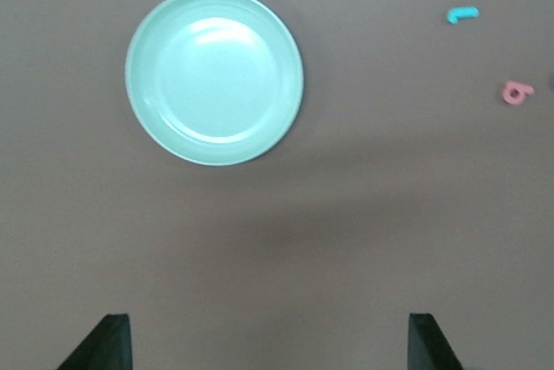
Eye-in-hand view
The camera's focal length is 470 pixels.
I need the distance between the fingertips and the pale mint-green round plate near (x=215, y=64). Report lengths in centimetres. Tell me briefly.
Close to 42.0 cm.
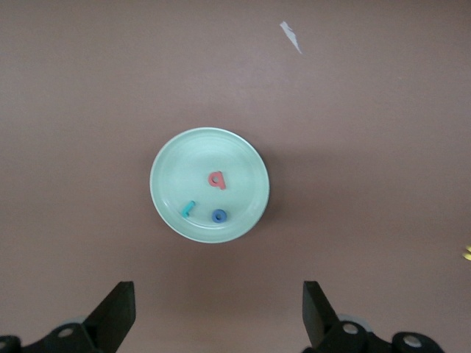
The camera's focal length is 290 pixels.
I need the distance between the fingertips and the pale mint-green round plate near (x=203, y=151). Report lengths in centimetres. Tell me briefly.
Close to 34.0 cm.
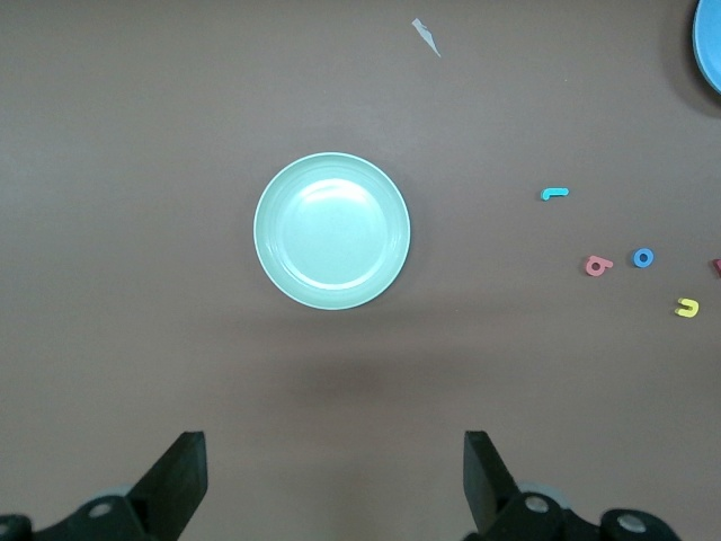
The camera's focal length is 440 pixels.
I need the distance between the fingertips and the pale mint-green round plate near (x=331, y=230). Report lengths in centimetres. Tell me briefly.
Close to 42.6 cm.
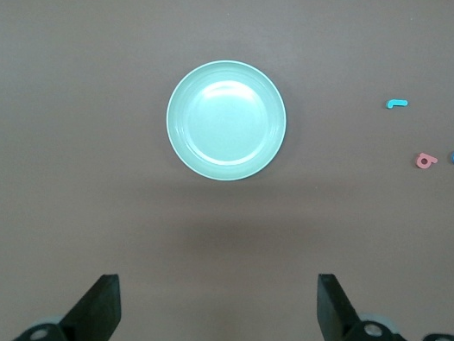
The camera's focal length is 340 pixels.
I need the distance between the fingertips and the pale mint-green round plate near (x=225, y=108). Report lengths in centimetres. Tell me briefly.
Close to 43.1 cm.
